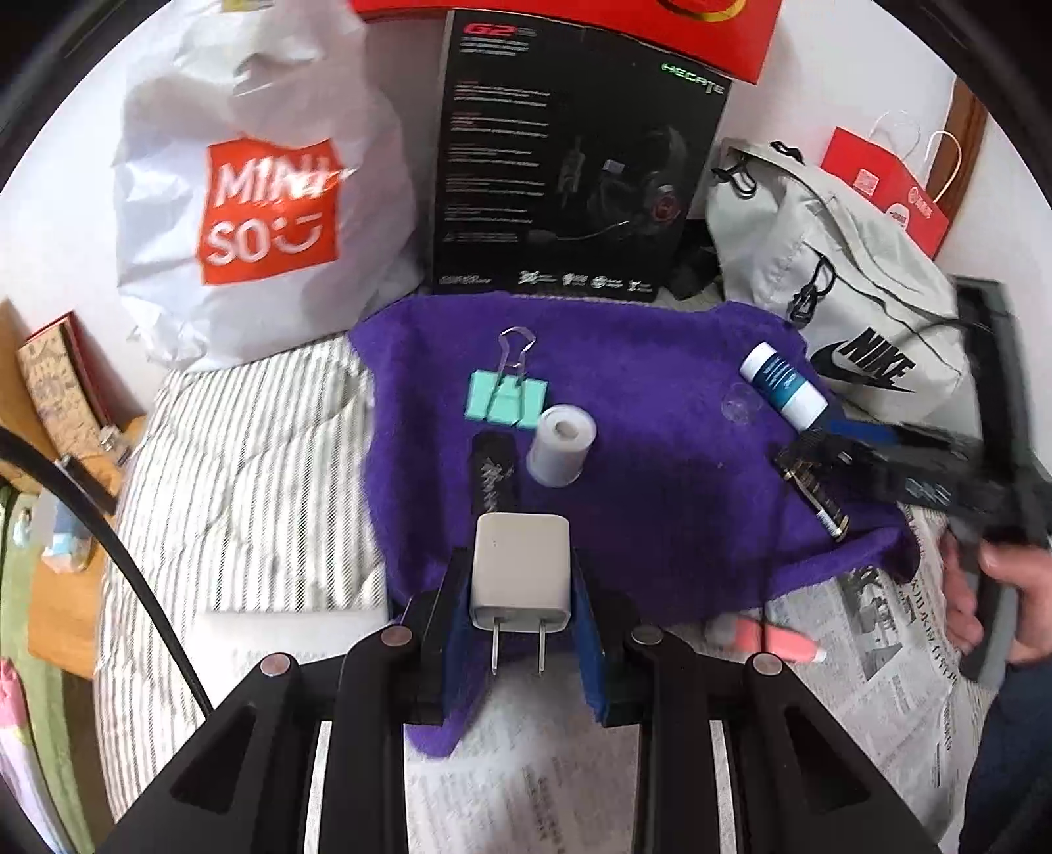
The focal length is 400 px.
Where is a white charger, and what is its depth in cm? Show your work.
Position in the image: (520, 573)
Opposite edges: (471, 593), (570, 593)
Size in the image = 570 − 471 = 99 px
Physical size ≈ 2.5 cm
Depth = focal length × physical size ÷ size in the image = 400 × 2.5 ÷ 99 = 10.1 cm
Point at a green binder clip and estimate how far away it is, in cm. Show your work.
Position in the image: (498, 399)
Opposite edges: (479, 370), (546, 382)
Size in the image = √((546 − 479)² + (382 − 370)²) = 68 px
Physical size ≈ 3.9 cm
Depth = focal length × physical size ÷ size in the image = 400 × 3.9 ÷ 68 = 22.9 cm
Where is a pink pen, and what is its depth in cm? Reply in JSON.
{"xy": [740, 632], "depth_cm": 16.5}
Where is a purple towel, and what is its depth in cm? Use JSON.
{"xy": [681, 511], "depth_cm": 21.3}
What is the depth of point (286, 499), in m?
0.19
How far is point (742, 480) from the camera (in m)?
0.23
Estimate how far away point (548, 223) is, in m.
0.27
